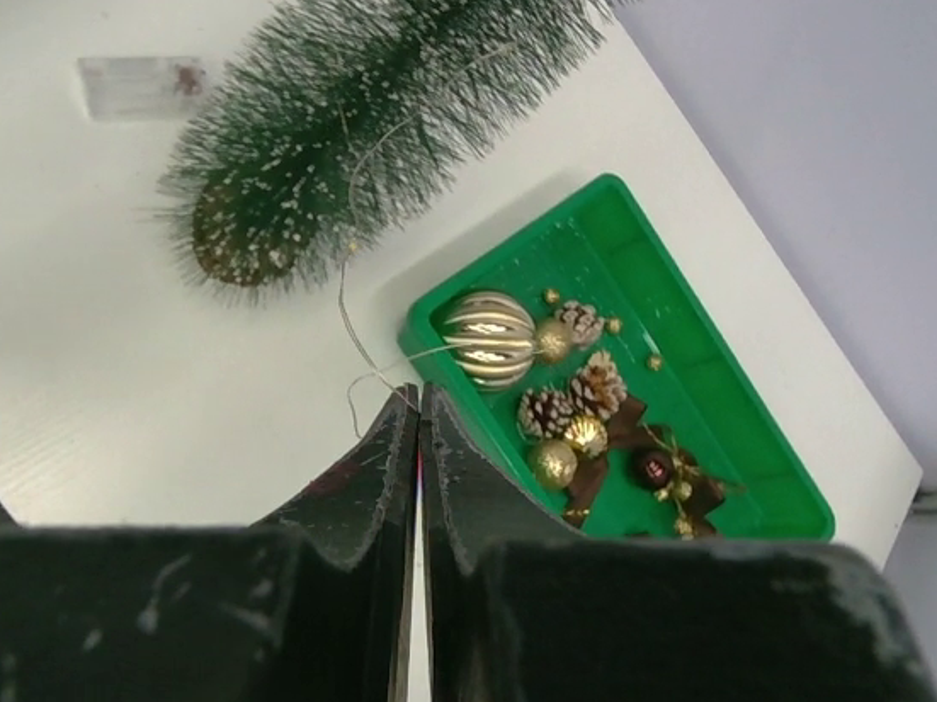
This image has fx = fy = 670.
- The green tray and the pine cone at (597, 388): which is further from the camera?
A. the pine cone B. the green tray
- B
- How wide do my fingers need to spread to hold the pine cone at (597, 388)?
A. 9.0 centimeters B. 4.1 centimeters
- B
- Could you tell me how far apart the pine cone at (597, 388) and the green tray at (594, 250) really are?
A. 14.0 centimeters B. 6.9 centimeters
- A
